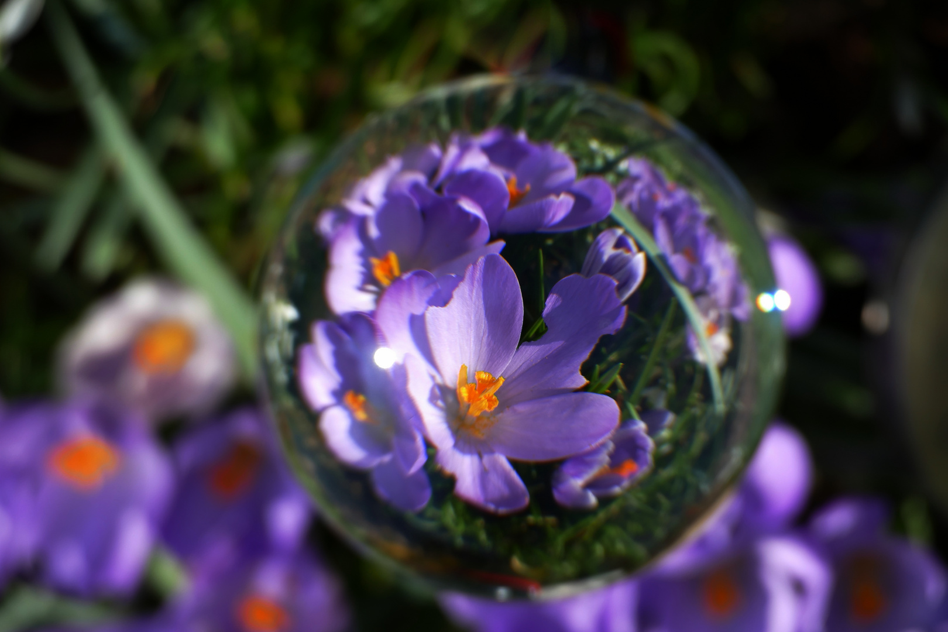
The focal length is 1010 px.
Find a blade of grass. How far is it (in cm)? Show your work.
Pixel: (678, 293)
Edges: (619, 203), (723, 412)
Size in the image = √((723 − 619)² + (412 − 203)²) = 233 px
True size ≈ 5.6 cm
Depth = focal length × true size / size in the image = 1010 × 5.6 / 233 = 24.3 cm
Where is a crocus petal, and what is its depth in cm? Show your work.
Pixel: (553, 426)
Edges: (485, 440), (618, 413)
Size in the image = √((618 − 485)² + (440 − 413)²) = 136 px
True size ≈ 3.0 cm
Depth = focal length × true size / size in the image = 1010 × 3.0 / 136 = 22.3 cm
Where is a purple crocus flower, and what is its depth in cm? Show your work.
Pixel: (501, 374)
Edges: (477, 263), (526, 503)
Size in the image = √((526 − 477)² + (503 − 263)²) = 245 px
True size ≈ 5.5 cm
Depth = focal length × true size / size in the image = 1010 × 5.5 / 245 = 22.7 cm
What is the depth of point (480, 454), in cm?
22.5
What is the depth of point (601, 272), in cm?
22.8
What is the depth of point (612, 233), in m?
0.235
